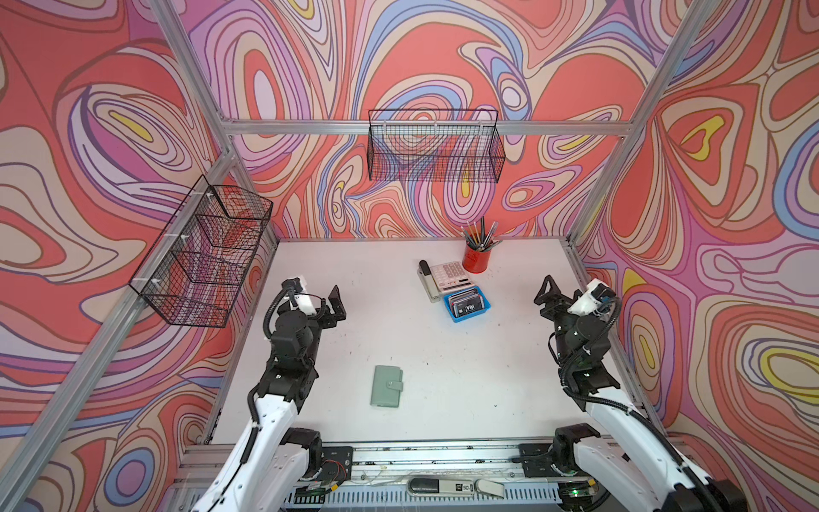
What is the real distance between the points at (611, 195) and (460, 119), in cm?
58.1
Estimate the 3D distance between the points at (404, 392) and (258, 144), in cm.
87.0
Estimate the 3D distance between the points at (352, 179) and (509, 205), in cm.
59.0
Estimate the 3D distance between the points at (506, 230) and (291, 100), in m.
0.879
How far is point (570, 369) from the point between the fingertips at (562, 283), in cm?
24.0
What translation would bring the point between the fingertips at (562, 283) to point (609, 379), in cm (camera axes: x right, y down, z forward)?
0.2, 17.5, -18.0
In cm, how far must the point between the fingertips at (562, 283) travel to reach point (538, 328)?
26.7
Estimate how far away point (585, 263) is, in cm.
122.5
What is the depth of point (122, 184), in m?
0.611
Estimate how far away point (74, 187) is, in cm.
52.9
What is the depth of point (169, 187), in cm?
73.7
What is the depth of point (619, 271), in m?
1.015
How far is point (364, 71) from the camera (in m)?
0.844
